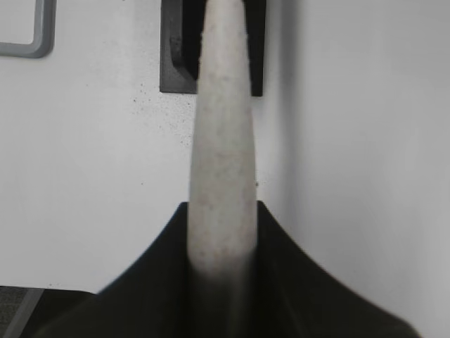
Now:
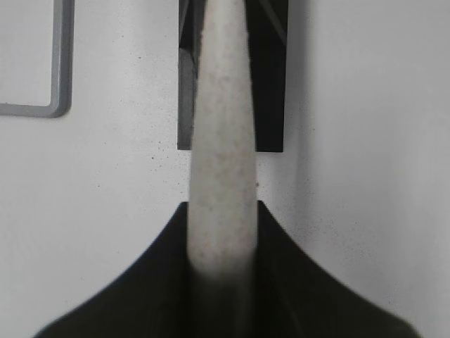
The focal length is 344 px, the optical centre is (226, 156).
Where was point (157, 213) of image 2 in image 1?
[138, 156]
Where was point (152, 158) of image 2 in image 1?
[134, 100]
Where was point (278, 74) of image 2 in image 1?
[260, 18]
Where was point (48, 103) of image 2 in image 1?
[30, 42]
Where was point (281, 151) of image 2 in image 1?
[260, 95]
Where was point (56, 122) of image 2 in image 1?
[37, 62]
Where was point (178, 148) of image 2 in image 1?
[160, 91]
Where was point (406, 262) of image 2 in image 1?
[378, 205]
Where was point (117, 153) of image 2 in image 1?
[99, 95]
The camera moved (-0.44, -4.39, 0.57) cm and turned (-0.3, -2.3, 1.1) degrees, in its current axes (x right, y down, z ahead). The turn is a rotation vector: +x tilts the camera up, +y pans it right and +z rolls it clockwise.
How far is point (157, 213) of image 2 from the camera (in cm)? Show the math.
In image 1: (138, 156)
Lens distortion: small
Without the rotation = (138, 156) rotated by (0.3, 2.3, -1.1) degrees = (153, 156)
Disparity in y = 156 − 213 = -57 px
Pixels from centre = 156 − 156 = 0 px
Depth = (focal length × move down − pixels from centre × move ahead) / disparity = (344 × (-4.39) − 0 × 0.57) / (-57) = (-1510.16 − 0) / (-57) = -1510.16 / (-57) = 26.5 cm
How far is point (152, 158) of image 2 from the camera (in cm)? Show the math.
In image 1: (134, 100)
Lens distortion: small
Without the rotation = (134, 100) rotated by (0.3, 2.3, -1.1) degrees = (148, 100)
Disparity in y = 100 − 158 = -58 px
Pixels from centre = 100 − 156 = -56 px
Depth = (focal length × move down − pixels from centre × move ahead) / disparity = (344 × (-4.39) − (-56) × 0.57) / (-58) = (-1510.16 − (-31.92)) / (-58) = -1478.24 / (-58) = 25.5 cm
